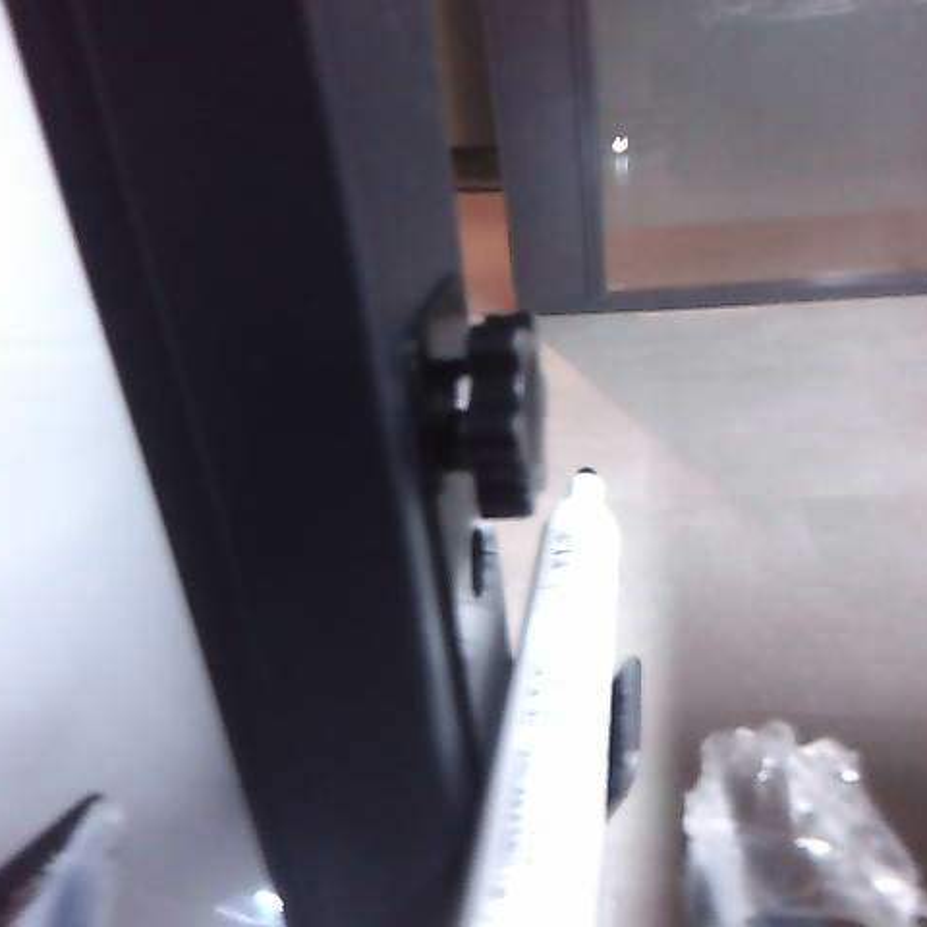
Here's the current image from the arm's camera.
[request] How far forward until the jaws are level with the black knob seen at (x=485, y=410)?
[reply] Roughly 0.02 metres.
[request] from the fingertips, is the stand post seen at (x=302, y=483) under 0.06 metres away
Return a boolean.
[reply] True
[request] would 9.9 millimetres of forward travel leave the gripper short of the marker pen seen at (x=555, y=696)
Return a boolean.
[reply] True
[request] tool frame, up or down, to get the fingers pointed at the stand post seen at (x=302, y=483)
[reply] Up.
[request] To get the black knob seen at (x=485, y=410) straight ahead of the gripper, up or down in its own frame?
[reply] Up.
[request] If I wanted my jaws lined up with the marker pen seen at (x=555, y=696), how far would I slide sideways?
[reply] 0.02 metres to the right.
